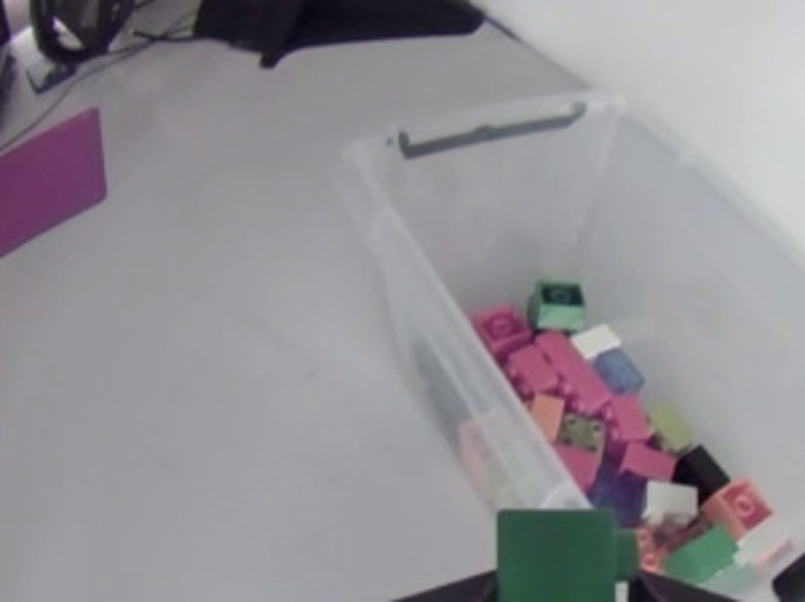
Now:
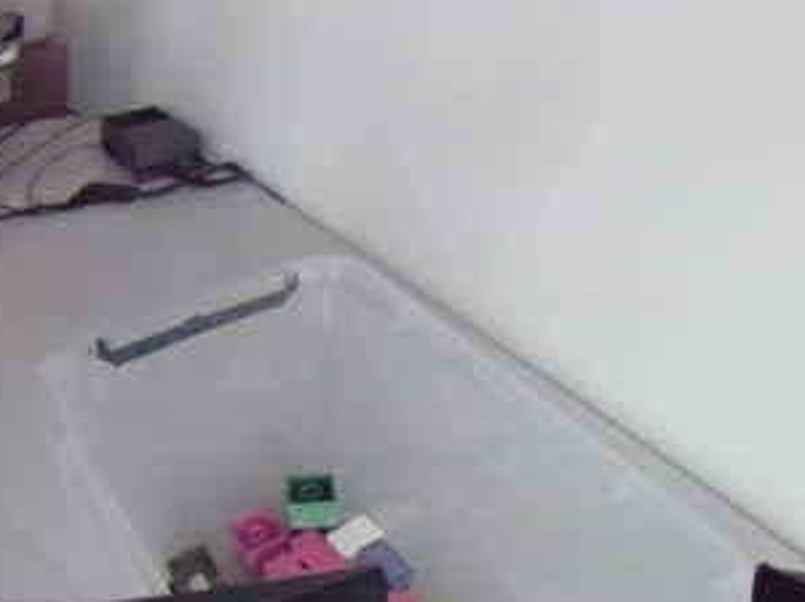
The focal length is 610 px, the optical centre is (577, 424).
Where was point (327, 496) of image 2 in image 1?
[576, 302]
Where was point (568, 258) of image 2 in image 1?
out of view
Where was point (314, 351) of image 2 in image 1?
[585, 173]
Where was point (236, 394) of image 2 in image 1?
[510, 200]
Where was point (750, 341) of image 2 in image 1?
out of view
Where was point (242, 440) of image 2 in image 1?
[505, 242]
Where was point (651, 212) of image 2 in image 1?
out of view
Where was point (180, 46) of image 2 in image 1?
out of view
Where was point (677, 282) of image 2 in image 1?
out of view
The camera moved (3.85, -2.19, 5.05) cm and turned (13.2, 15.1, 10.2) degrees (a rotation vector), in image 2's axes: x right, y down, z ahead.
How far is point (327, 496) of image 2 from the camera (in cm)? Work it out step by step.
Match in image 1: (576, 302)
Lens distortion: too large to triangulate
Estimated depth ≈ 35.9 cm
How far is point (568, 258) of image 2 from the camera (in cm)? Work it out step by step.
Match in image 1: out of view, so can't triangulate
Estimated depth ≈ 53.1 cm
